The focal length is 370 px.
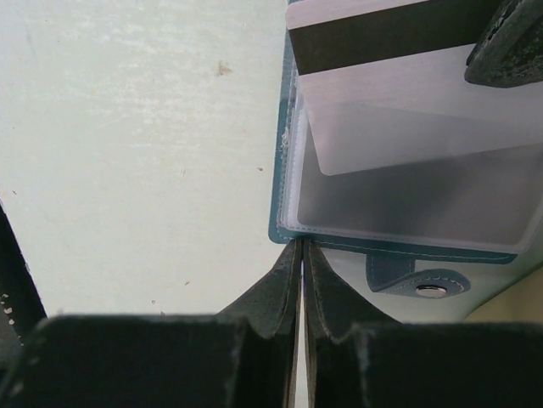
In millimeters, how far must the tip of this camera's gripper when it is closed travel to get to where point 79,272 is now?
99

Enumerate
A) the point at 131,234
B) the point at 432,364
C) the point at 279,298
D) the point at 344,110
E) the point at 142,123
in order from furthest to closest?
the point at 131,234 → the point at 142,123 → the point at 344,110 → the point at 279,298 → the point at 432,364

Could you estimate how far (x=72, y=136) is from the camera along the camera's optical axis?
0.134 m

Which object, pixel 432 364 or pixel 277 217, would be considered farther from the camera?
pixel 277 217

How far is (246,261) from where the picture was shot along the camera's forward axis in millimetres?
158

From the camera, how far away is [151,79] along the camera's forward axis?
121 mm

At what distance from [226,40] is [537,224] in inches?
4.99

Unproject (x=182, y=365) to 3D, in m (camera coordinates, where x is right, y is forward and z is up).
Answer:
(-0.007, 0.032, -0.014)

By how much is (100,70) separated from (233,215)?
66 millimetres

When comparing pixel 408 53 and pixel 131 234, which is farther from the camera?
pixel 131 234

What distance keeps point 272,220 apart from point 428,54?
0.081 m

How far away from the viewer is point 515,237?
0.427 ft

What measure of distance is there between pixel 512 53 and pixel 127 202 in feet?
0.439

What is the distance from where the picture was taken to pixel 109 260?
0.163m

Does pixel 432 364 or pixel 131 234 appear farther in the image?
pixel 131 234

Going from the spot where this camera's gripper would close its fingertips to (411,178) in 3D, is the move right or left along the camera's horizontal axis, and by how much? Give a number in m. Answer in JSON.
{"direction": "right", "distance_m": 0.035}

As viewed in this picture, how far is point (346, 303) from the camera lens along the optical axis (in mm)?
83

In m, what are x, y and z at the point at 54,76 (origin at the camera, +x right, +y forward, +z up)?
(-0.069, 0.123, 0.041)

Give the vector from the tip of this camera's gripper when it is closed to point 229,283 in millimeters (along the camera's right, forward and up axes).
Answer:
(-31, 17, -18)

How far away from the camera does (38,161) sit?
0.140 meters

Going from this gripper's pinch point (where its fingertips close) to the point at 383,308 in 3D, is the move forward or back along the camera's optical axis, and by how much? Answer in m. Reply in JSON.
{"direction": "forward", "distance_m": 0.019}

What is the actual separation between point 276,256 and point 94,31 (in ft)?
0.332

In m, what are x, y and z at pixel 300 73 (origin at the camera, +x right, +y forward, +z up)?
(0.009, 0.103, 0.037)

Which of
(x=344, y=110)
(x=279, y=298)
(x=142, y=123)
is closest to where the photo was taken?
(x=279, y=298)

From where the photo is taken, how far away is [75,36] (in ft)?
0.382

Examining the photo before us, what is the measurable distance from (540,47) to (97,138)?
0.437 ft

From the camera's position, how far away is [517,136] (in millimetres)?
106
